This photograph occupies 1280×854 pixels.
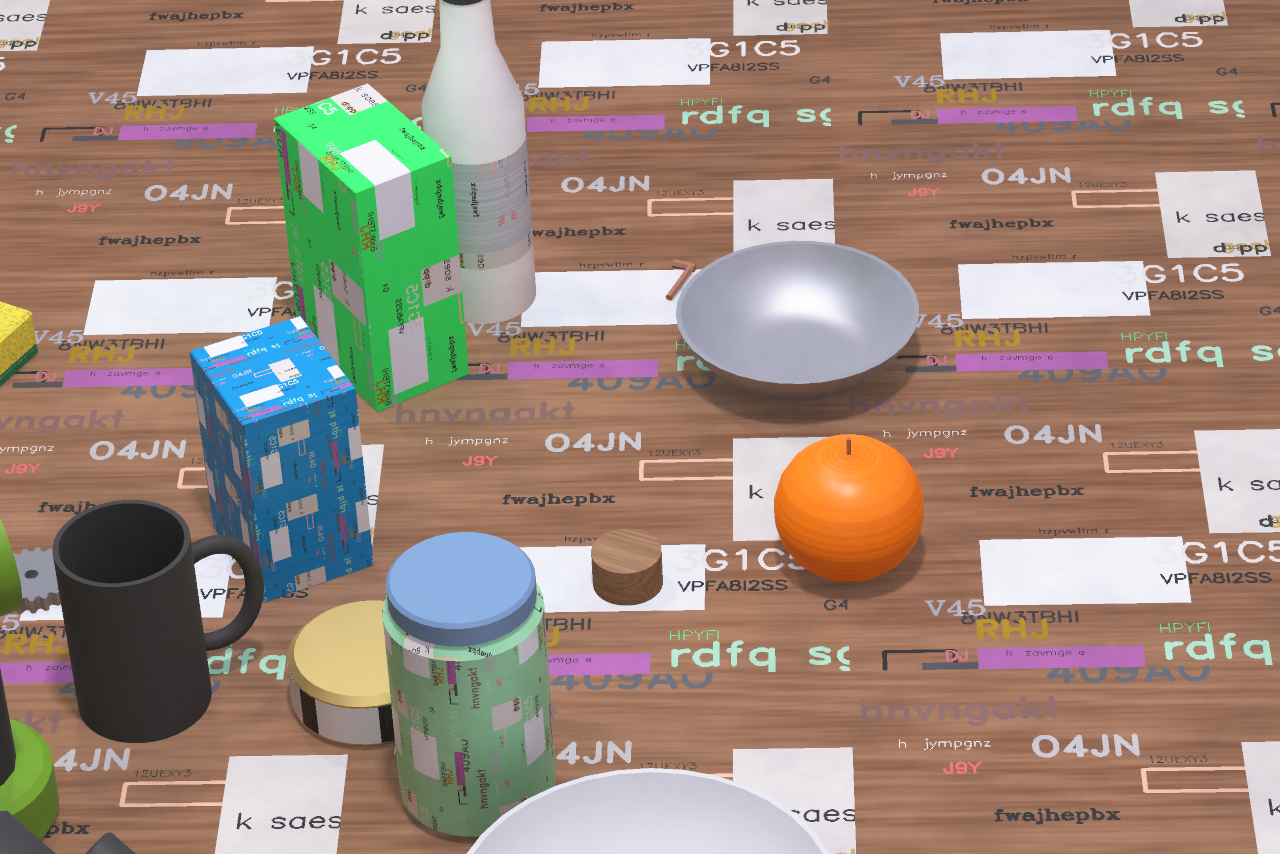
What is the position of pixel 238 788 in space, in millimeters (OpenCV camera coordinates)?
(-209, 188, 2026)

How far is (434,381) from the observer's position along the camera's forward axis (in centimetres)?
228.9

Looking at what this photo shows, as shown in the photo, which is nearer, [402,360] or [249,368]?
[249,368]

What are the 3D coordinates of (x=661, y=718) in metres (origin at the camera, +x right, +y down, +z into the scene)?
(0.011, 0.154, 2.056)

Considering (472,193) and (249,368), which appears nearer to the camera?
(249,368)

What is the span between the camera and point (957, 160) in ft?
8.076

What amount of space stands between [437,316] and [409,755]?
1.231 ft

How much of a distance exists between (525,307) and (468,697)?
0.472 metres

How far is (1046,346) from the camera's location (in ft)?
7.556

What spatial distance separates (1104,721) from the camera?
204.2cm

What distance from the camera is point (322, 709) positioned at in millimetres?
2035

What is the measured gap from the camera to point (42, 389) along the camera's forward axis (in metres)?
2.306

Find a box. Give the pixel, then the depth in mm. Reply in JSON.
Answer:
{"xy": [373, 244], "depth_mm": 2208}

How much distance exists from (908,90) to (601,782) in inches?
28.58

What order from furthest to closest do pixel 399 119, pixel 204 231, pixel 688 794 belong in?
1. pixel 204 231
2. pixel 399 119
3. pixel 688 794

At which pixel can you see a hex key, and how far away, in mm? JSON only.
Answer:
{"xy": [682, 278], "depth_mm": 2364}

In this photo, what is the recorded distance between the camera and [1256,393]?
7.413 feet

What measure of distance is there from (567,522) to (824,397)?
0.578 ft

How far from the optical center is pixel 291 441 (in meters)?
2.089
